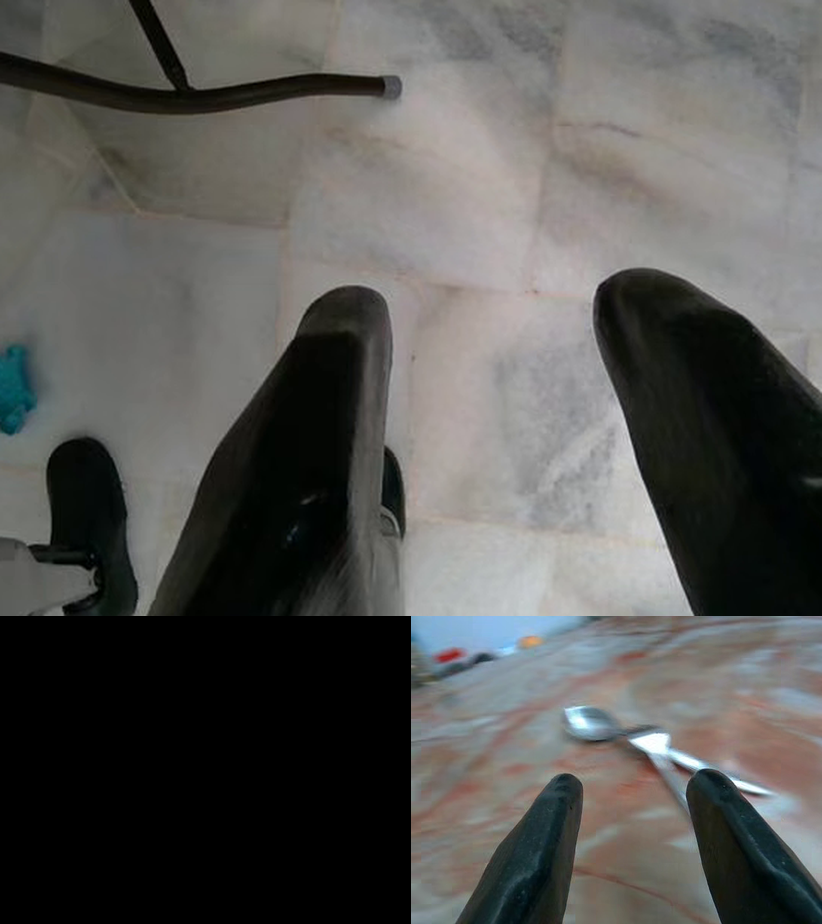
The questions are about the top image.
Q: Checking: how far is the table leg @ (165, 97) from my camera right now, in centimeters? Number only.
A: 52.0
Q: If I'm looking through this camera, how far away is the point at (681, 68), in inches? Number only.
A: 27.2
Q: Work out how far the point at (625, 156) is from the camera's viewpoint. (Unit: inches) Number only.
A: 26.9
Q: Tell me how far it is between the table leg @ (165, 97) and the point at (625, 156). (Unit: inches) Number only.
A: 19.1
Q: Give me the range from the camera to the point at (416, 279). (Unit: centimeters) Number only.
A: 67.0
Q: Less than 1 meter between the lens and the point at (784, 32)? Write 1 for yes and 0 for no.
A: 1
